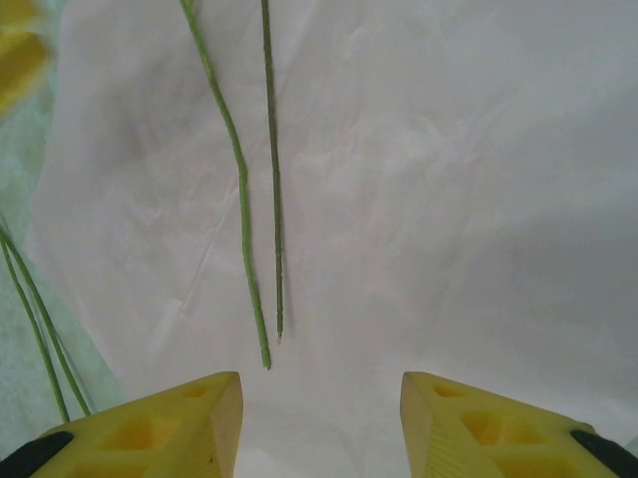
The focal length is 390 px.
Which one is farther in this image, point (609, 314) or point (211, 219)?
point (211, 219)

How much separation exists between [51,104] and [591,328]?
20.16 inches

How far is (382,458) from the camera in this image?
252 millimetres

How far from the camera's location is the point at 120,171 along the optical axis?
0.36 metres

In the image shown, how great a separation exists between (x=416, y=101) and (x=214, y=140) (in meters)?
0.16

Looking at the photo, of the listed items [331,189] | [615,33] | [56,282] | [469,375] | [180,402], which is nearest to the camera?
[180,402]

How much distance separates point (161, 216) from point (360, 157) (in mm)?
191

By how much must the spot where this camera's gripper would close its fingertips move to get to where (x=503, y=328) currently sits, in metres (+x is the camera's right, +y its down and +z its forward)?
(0.097, 0.010, 0.113)

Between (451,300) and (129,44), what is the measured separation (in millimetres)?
338

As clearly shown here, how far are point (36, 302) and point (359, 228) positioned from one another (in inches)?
17.40

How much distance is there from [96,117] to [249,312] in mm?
250

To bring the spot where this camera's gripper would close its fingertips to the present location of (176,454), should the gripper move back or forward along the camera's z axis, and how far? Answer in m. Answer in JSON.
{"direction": "back", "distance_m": 0.035}

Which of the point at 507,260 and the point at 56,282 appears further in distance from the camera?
the point at 56,282

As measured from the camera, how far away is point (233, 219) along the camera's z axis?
29.6cm

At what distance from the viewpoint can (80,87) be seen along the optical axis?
1.257 feet

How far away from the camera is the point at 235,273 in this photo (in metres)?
0.30

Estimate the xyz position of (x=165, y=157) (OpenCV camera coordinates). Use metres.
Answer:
(-0.129, -0.072, 0.328)

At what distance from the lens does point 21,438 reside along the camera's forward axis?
54.3 centimetres

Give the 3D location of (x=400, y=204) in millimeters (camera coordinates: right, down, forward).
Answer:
(47, -23, 229)

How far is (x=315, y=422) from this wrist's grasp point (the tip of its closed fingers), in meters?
0.20

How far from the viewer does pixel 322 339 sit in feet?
0.87

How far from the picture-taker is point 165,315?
1.142ft

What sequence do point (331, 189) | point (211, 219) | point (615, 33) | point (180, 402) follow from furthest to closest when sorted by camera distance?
point (211, 219), point (331, 189), point (615, 33), point (180, 402)

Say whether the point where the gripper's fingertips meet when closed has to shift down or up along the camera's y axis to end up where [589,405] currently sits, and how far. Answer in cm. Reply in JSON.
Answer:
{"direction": "down", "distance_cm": 4.4}

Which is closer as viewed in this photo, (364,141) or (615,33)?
(615,33)

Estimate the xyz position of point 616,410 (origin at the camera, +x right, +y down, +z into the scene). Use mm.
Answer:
(140, 79, 183)

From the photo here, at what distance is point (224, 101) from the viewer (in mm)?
290
